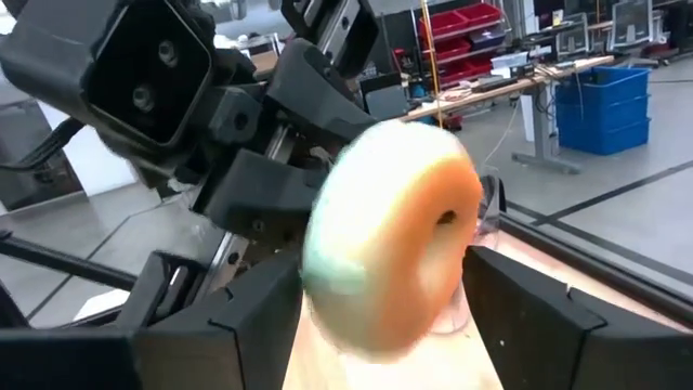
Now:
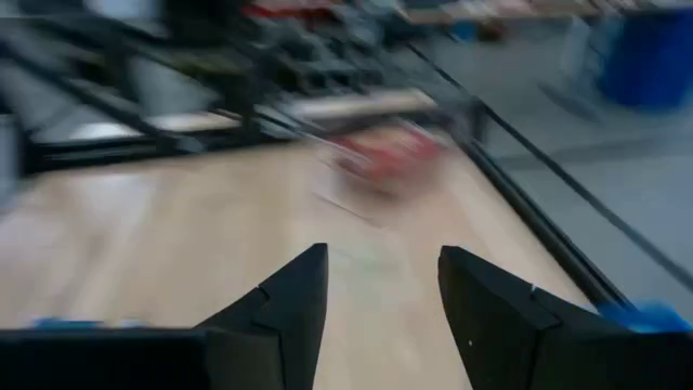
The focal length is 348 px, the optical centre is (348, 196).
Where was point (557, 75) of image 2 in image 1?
[522, 144]
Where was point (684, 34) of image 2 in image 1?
[616, 86]
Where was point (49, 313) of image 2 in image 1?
out of view
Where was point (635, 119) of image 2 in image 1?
[611, 163]
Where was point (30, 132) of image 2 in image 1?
[26, 323]
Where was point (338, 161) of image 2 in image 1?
hidden
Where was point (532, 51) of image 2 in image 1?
[491, 130]
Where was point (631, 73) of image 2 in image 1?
[588, 125]
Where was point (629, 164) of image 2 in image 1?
[629, 203]
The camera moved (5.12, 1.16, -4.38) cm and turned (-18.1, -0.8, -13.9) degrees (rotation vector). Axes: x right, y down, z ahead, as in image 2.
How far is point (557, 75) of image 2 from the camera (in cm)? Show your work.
Match in image 1: (522, 144)
Lens distortion: small
With the camera's turn undone = (522, 144) rotated by (18.1, 0.8, 13.9) degrees = (565, 73)
Shift in x = 565 - 557 = 8 px, too small to triangulate
Depth ≈ 339.5 cm
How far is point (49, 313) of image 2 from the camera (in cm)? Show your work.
Match in image 1: out of view, so can't triangulate
Depth ≈ 36.6 cm
